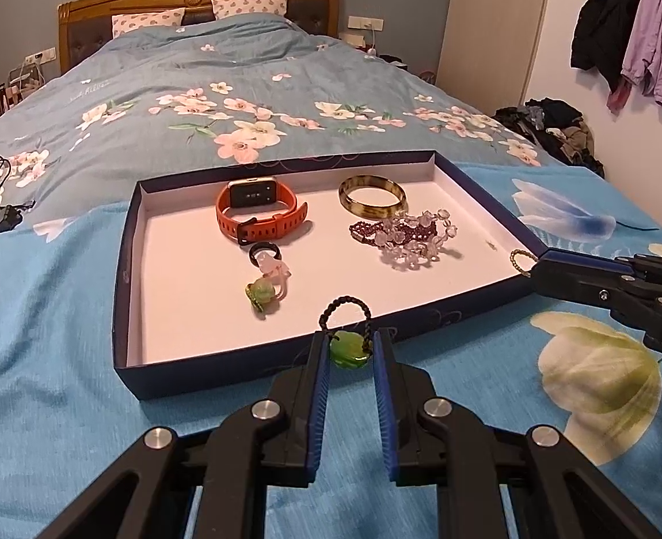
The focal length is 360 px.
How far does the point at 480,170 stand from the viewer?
1.272ft

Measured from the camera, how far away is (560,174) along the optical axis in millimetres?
435

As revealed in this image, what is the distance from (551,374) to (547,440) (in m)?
0.162

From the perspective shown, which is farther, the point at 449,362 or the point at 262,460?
the point at 449,362

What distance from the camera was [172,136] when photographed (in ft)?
1.619

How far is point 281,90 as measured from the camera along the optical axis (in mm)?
897

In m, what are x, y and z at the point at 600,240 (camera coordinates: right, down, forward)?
(0.303, -0.029, 0.315)

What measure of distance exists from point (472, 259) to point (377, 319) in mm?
132

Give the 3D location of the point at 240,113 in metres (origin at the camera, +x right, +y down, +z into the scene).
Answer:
(-0.175, -0.293, 0.616)

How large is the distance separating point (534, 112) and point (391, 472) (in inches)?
71.94

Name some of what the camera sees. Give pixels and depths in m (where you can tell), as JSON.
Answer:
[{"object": "bed", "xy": [27, 340]}, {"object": "tray", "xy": [207, 379], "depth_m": 0.168}]

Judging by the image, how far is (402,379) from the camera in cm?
9.4

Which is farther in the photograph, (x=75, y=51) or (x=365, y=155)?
(x=75, y=51)

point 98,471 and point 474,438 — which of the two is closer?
point 474,438

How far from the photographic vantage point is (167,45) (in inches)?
52.38

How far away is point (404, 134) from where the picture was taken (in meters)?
0.689

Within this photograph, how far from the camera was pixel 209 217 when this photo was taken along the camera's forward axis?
11.10 inches

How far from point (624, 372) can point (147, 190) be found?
41.0 cm
